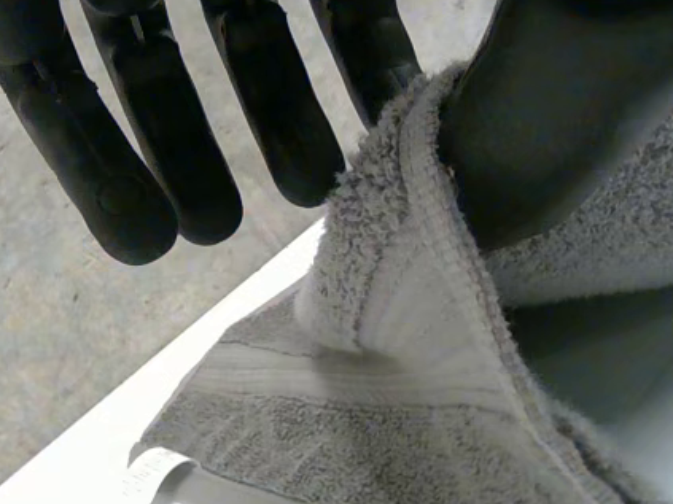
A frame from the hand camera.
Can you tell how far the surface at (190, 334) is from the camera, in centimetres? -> 65.4cm
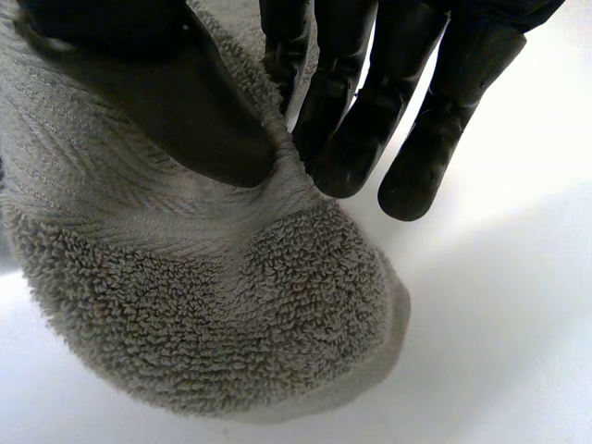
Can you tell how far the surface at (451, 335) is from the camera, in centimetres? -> 24.1cm
